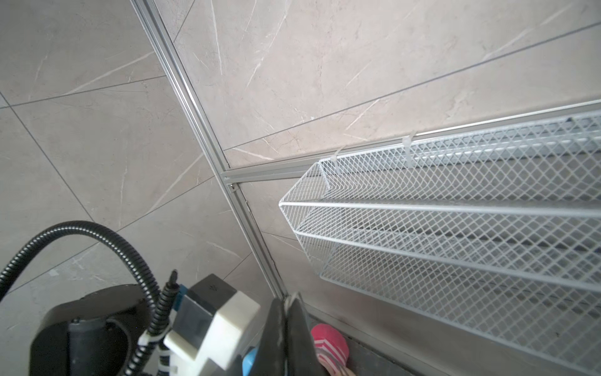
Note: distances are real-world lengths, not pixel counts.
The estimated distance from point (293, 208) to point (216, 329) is 16.8 centimetres.
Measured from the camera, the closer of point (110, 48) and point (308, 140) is point (308, 140).
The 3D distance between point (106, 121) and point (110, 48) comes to 14.1 centimetres.
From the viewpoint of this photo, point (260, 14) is 30.5 centimetres away.
